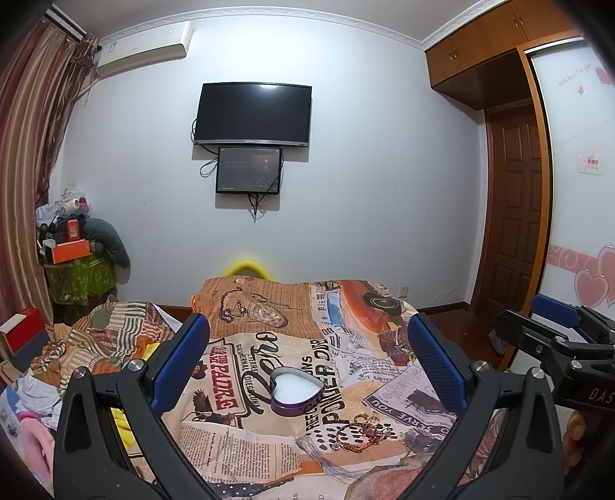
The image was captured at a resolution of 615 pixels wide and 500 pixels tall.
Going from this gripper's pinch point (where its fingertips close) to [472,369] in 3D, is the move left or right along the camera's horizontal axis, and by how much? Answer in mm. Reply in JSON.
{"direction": "right", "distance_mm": 60}

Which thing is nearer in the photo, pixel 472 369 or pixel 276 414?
pixel 472 369

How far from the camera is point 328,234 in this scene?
1.62m

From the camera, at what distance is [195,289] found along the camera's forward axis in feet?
4.95

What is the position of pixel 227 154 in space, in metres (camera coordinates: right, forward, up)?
(-0.493, 1.315, 0.574)

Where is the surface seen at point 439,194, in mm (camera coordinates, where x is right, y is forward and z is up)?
(1107, 1737, 450)

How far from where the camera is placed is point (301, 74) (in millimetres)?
1349

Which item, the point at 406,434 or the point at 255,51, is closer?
the point at 406,434

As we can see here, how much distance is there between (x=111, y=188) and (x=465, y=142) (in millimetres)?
2998

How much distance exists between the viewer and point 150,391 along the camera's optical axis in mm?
58

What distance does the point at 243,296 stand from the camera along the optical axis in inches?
29.09

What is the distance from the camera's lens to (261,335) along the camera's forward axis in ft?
1.88

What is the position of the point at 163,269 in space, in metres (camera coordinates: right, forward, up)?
(-1.010, 1.434, -0.150)

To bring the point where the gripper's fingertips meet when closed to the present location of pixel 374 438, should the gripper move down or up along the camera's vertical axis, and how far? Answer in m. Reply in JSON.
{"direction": "down", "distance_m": 0.235}

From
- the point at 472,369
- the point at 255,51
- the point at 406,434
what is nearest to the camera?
the point at 472,369

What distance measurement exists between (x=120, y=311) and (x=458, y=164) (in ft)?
8.60

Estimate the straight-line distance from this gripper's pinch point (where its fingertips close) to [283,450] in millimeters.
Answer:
274

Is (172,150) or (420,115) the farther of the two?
(420,115)

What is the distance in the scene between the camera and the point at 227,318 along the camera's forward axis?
63.8cm

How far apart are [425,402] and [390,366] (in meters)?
0.13

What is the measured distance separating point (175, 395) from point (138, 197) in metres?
1.72

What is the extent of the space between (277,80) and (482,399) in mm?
1780

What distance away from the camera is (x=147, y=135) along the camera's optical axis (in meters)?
1.23

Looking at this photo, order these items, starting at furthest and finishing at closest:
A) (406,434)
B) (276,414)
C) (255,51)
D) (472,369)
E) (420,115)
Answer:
1. (420,115)
2. (255,51)
3. (276,414)
4. (406,434)
5. (472,369)

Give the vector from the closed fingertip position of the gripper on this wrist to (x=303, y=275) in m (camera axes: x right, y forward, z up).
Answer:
(-0.029, 1.511, -0.157)

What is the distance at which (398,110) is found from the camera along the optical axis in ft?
5.02

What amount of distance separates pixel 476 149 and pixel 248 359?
98.81 inches
